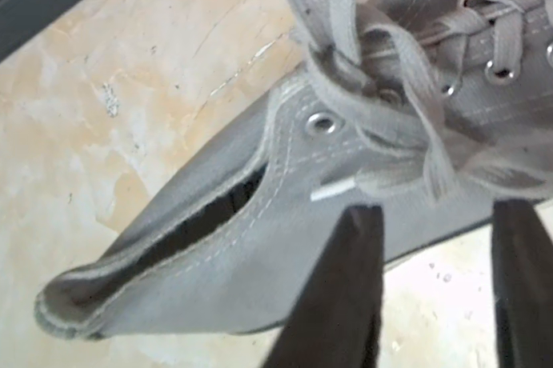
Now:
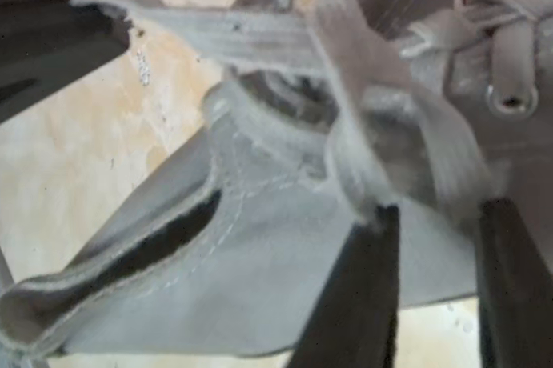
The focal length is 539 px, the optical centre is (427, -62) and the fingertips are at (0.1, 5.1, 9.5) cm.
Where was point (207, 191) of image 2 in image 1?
[247, 172]
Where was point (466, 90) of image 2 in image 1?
[476, 63]
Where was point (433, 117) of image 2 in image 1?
[455, 85]
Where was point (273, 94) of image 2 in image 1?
[339, 71]
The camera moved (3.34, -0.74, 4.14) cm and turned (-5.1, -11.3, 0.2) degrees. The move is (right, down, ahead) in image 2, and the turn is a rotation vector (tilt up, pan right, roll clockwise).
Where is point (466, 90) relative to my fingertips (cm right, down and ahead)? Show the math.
Match in image 1: (476, 63)
Lens distortion: small
Corrected for the turn = (476, 63) rotated by (5.1, 11.3, -0.2) degrees = (585, 17)
Shift in x = 585 - 466 = 119 px
Pixels from centre = 585 - 427 = 158 px
Depth = (focal length × move right - pixels from centre × move ahead) / shift = (539 × 3.34 - 158 × 4.14) / 119 = (1800.26 - 654.12) / 119 = 1146.14 / 119 = 9.6 cm
Right of the camera ≈ 0.7 cm
Down from the camera ≈ 2.5 cm
From the fingertips = (right, down, depth) - fingertips = (0.7, 2.5, 9.6) - (0.1, 5.1, 9.5) = (0.6, -2.6, 0.1) cm
If I closed now, would that point be between the fingertips? no
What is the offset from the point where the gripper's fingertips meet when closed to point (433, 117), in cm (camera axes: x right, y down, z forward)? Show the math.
Match in image 1: (455, 85)
Lens distortion: small
Corrected for the turn = (455, 85) rotated by (5.1, 11.3, -0.2) degrees = (563, 38)
Shift in x = 563 - 433 = 130 px
Pixels from centre = 563 - 427 = 136 px
Depth = (focal length × move right - pixels from centre × move ahead) / shift = (539 × 3.34 - 136 × 4.14) / 130 = (1800.26 - 563.04) / 130 = 1237.22 / 130 = 9.5 cm
Right of the camera ≈ 0.1 cm
Down from the camera ≈ 3.0 cm
From the fingertips = (right, down, depth) - fingertips = (0.1, 3.0, 9.5) - (0.1, 5.1, 9.5) = (0.0, -2.1, 0.0) cm
If I closed now, would that point be between the fingertips? no
